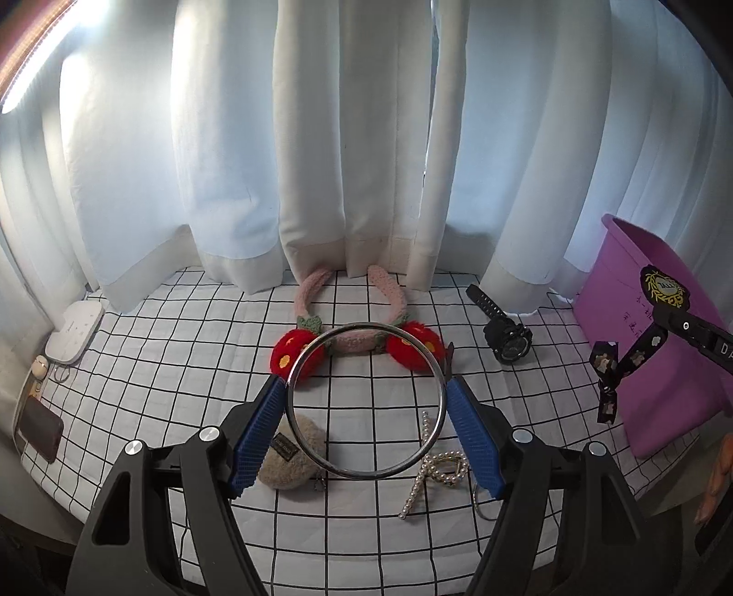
Query: For the spot at column 361, row 92 and the spot at column 237, row 462, how much farther from the camera is the first?
[A] 0.839 m [B] 0.386 m [C] 1.827 m [D] 0.177 m
Result: D
Query: How far would I have to move to get from the spot at column 246, row 439 to the spot at column 399, row 154 in a straight line?
[A] 0.331 m [B] 0.161 m
Result: A
Query: In this image, which is closer: the spot at column 246, row 439 or the spot at column 260, row 496?
[A] the spot at column 260, row 496 [B] the spot at column 246, row 439
Result: B
Query: What is the distance between the camera and the spot at column 495, row 353?
[A] 0.526 m [B] 0.208 m [C] 0.331 m
Result: C
Query: Compute the depth of the spot at column 504, row 306 in camera coordinates.
[A] 0.398 m [B] 0.131 m [C] 0.228 m [D] 0.075 m
Result: A
